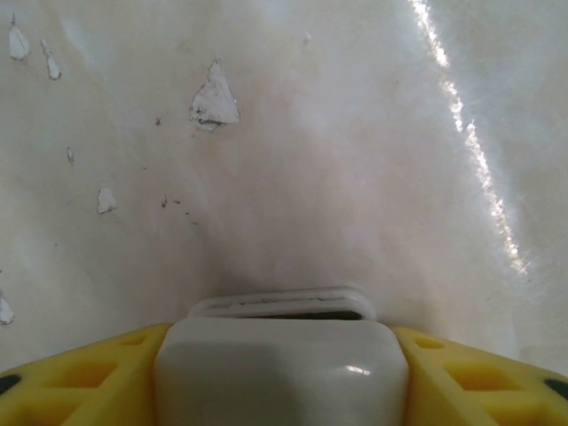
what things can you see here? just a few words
yellow gripper fingers, a whitish rounded object, a pale rounded rim, a pale worn surface

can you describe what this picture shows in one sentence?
a close-up of a pale, worn surface with flaked patches and a bright streak of light, with yellow gripper fingers on either side of a whitish rounded object at the bottom.

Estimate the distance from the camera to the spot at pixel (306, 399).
2.8 inches

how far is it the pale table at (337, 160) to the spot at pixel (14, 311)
4.4 inches

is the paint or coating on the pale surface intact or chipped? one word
chipped

